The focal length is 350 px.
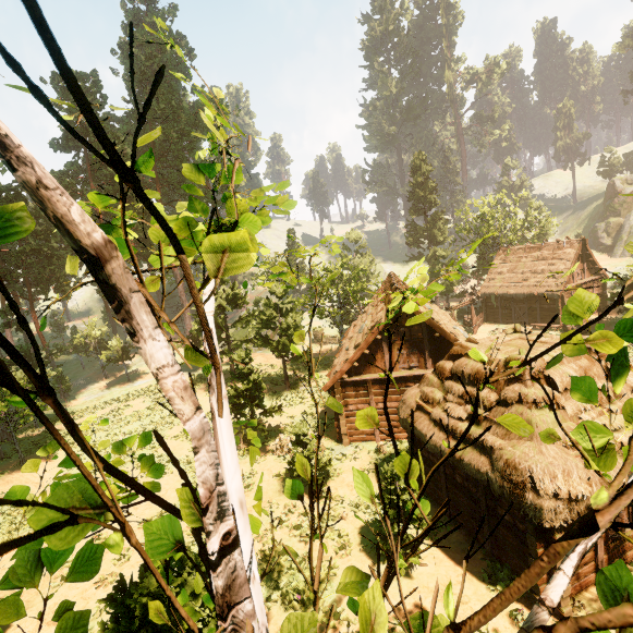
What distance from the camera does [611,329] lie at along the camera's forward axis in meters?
31.1

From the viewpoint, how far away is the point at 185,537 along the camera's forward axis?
14.9 meters

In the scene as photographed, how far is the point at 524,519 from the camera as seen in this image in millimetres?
10113

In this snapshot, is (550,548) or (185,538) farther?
(185,538)

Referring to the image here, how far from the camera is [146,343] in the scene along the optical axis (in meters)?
1.19

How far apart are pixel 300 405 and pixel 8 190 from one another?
3922cm

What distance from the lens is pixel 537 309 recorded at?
3514cm

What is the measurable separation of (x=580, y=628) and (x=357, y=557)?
14140 mm

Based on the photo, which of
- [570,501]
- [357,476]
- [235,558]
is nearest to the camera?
[235,558]

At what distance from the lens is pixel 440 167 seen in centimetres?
7887

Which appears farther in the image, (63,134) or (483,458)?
(63,134)

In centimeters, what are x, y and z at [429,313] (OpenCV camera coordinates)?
(103, -3, 320)

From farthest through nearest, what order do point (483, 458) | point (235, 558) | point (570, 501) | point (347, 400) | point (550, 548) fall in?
1. point (347, 400)
2. point (483, 458)
3. point (570, 501)
4. point (235, 558)
5. point (550, 548)

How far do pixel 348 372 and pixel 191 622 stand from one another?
1835cm

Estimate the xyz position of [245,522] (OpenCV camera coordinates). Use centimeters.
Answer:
(-40, 117, 198)

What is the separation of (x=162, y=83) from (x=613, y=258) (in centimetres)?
7132

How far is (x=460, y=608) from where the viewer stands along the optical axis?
1042 cm

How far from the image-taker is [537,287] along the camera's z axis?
114 feet

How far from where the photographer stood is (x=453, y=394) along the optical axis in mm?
12713

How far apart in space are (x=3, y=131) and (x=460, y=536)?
15.8m

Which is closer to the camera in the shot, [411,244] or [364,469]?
[364,469]

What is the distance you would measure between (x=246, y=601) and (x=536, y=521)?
34.8 feet

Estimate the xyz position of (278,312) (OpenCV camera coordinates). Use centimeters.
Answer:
(-303, -35, 2738)
